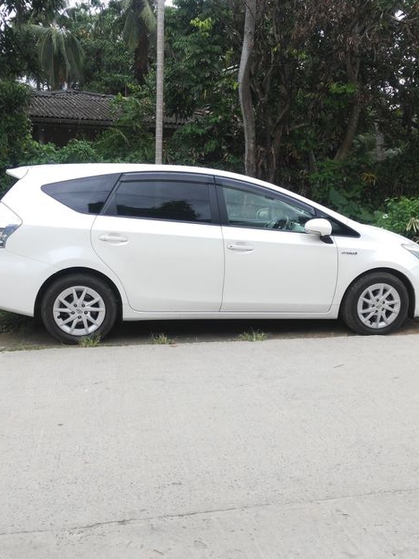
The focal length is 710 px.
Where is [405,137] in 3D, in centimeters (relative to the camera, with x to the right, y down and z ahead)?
(453, -328, 1641)

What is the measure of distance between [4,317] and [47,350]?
123cm

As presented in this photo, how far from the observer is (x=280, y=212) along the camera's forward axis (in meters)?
6.98

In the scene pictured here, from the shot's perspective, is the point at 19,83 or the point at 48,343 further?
the point at 19,83

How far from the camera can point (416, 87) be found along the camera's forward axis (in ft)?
51.8

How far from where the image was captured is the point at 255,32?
1429 centimetres

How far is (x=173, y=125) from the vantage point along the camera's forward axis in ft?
68.0

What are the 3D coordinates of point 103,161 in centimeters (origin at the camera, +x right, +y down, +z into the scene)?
(-237, -263, 1587)

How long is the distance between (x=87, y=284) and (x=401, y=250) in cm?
312

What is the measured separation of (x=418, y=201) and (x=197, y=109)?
6016 millimetres

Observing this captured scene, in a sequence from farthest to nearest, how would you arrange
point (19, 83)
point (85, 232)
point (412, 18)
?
point (19, 83)
point (412, 18)
point (85, 232)

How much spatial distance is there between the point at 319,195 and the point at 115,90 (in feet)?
70.8

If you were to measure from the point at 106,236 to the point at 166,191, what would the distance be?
0.78 metres

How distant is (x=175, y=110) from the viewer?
55.5 feet

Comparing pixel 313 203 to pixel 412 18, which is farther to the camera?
pixel 412 18

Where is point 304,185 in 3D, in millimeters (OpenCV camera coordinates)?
(2155, -2114, 16018)

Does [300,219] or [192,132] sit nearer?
[300,219]

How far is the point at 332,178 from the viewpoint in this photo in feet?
49.7

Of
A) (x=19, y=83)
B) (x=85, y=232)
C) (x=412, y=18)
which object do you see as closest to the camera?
(x=85, y=232)

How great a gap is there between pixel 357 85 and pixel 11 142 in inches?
318

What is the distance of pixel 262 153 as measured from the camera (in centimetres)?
1547

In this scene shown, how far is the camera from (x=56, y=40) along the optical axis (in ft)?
117

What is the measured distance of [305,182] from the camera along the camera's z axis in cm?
1600
